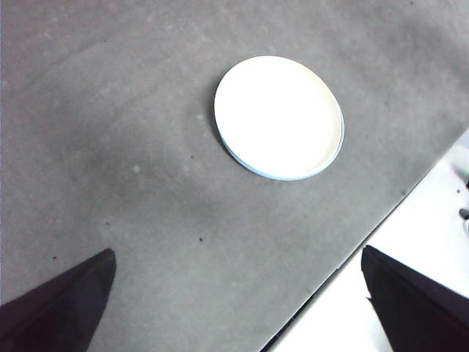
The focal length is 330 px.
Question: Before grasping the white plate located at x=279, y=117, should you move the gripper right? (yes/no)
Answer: yes

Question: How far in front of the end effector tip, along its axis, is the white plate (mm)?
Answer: approximately 421 mm

